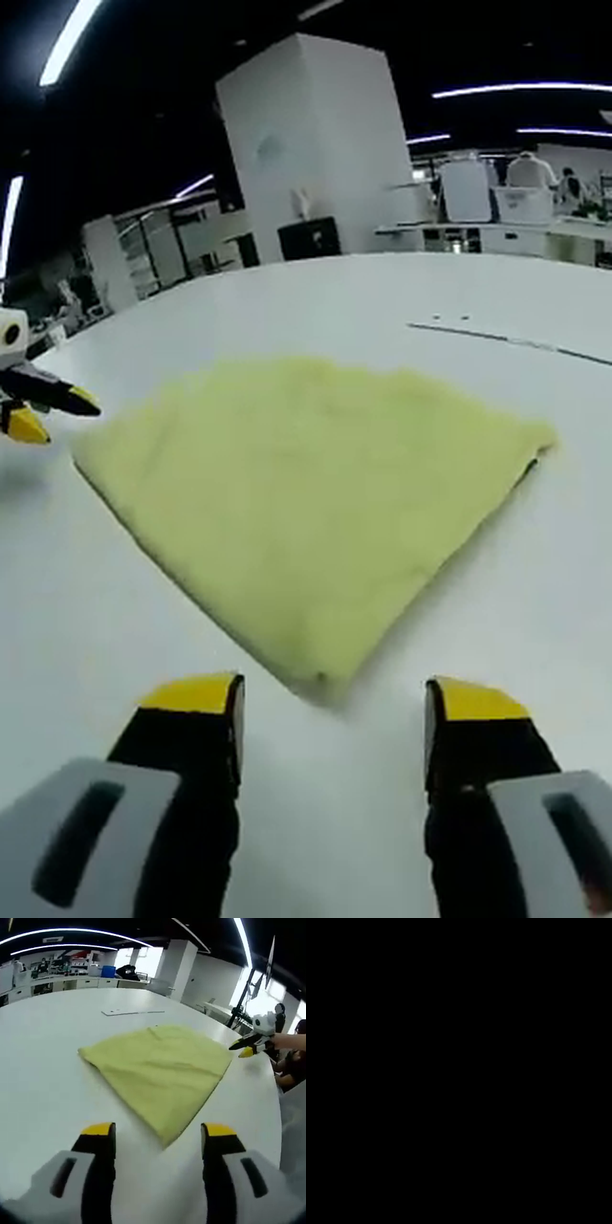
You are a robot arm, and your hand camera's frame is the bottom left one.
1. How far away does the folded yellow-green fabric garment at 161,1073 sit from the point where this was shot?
I'd say 0.219 meters.
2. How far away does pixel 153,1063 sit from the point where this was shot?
I'd say 0.234 meters.
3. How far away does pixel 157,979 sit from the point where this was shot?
I'd say 2.516 meters.
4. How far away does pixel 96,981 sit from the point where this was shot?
I'd say 1.698 meters.
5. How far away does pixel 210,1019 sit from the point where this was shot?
I'd say 0.761 meters.
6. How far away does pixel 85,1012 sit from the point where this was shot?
I'd say 0.364 meters.
